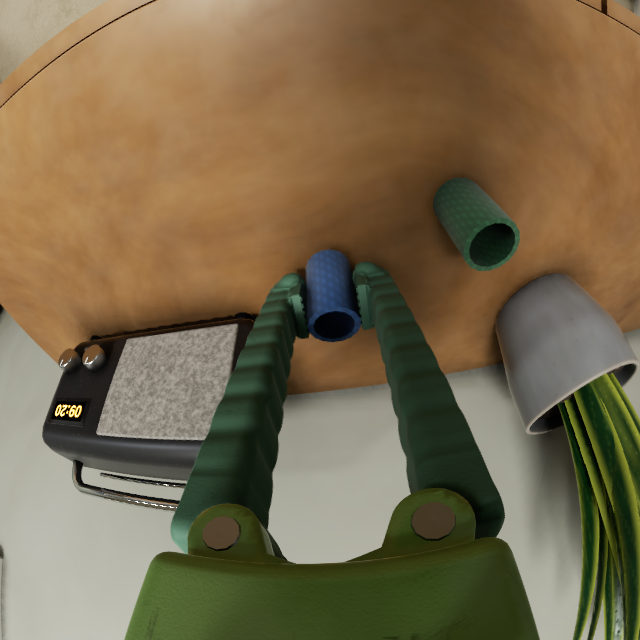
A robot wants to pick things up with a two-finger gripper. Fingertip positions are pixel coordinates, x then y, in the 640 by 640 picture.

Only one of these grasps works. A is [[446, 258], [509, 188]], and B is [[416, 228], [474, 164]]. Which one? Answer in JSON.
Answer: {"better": "A", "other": "slips"}

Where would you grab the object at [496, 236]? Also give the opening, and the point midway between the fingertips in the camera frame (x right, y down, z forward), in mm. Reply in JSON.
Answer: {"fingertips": [[441, 248], [506, 194]], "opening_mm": 66, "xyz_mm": [111, -71, 195]}

